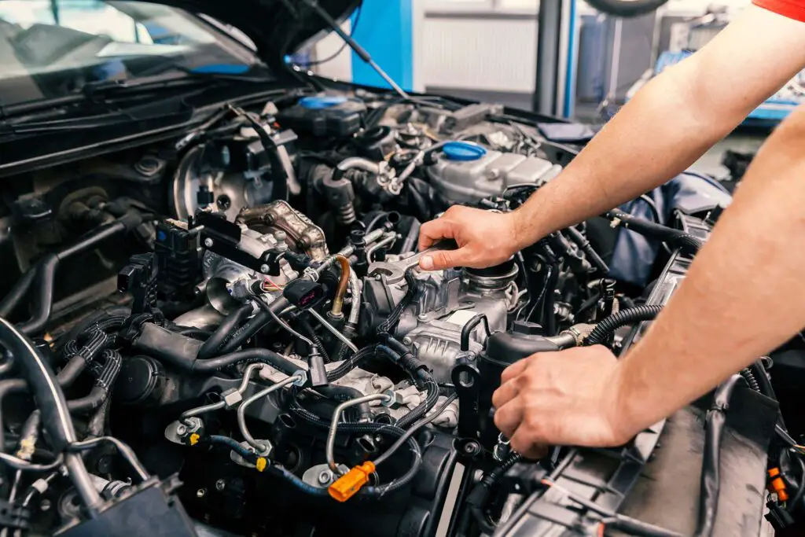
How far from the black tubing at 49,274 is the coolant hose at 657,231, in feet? ~2.8 feet
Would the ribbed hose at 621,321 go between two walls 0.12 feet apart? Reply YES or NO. YES
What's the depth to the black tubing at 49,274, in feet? ~4.5 feet
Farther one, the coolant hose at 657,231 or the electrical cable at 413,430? the coolant hose
